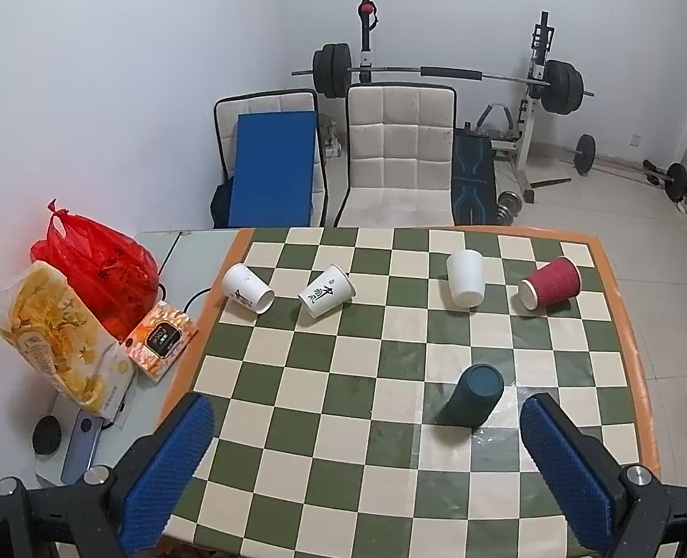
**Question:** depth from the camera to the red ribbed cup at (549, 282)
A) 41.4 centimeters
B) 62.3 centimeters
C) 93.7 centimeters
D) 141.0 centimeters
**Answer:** B

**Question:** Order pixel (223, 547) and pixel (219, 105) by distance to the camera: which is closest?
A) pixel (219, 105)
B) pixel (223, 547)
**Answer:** B

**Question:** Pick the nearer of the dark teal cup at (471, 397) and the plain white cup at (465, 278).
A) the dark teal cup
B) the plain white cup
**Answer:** A

